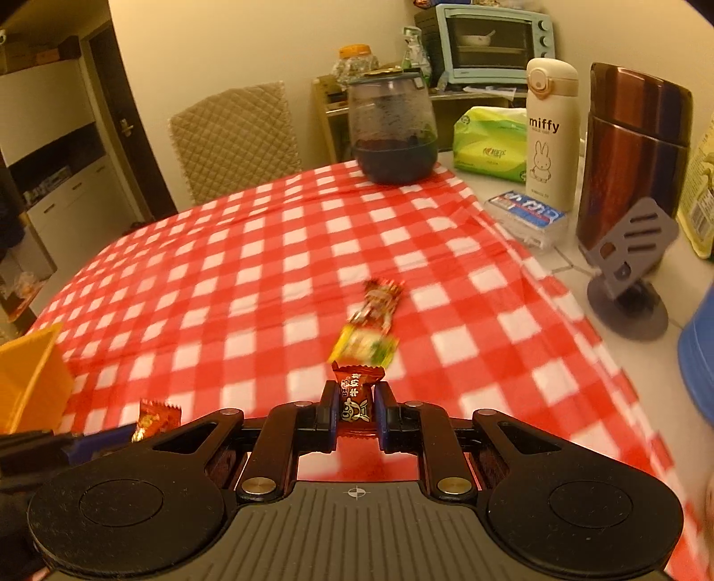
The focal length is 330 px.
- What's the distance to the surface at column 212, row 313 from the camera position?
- Approx. 12.3 inches.
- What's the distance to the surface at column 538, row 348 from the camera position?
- Approx. 8.5 inches.
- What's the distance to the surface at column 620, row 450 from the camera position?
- Approx. 5.7 inches.
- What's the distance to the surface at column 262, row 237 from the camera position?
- Approx. 16.2 inches.
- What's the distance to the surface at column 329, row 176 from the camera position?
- Approx. 20.9 inches.
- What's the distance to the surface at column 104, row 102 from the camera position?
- Approx. 76.9 inches.
